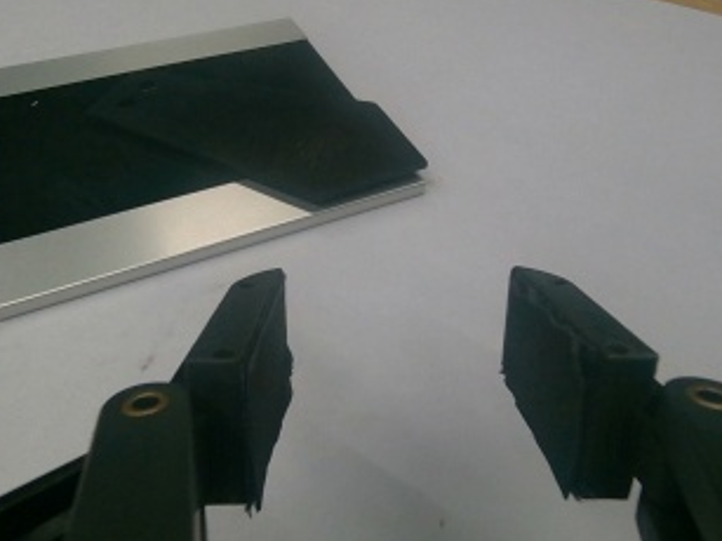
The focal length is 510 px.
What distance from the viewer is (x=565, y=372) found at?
76 mm

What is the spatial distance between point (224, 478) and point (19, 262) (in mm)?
141

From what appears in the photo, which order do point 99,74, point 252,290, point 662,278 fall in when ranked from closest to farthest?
point 252,290
point 662,278
point 99,74

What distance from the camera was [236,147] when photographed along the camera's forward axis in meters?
0.204

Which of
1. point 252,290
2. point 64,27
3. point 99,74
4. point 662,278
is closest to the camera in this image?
point 252,290

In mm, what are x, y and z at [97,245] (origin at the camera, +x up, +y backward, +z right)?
(9, -176, -92)

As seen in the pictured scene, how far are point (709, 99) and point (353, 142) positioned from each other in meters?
0.195

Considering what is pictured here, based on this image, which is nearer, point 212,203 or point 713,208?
point 212,203

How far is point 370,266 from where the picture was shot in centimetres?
18.0

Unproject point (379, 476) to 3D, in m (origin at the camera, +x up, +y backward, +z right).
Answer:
(-0.054, -0.135, 0.005)

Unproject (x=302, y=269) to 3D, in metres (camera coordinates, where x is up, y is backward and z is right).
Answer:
(0.000, -0.178, -0.021)

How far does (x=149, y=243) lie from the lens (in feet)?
0.585

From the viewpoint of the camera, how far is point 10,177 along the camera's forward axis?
19.5cm

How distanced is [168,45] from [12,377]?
19.1 cm

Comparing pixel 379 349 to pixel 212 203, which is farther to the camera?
pixel 212 203

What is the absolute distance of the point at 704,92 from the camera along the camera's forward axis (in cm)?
26.9

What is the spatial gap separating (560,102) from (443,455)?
0.633 ft

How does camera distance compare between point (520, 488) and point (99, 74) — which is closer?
point (520, 488)

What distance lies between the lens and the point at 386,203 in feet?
0.657

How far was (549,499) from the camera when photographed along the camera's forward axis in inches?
5.26

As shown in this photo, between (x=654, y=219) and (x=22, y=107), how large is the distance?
0.274 metres

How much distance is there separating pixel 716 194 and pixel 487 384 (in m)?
0.145

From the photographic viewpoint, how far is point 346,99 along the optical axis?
229 mm
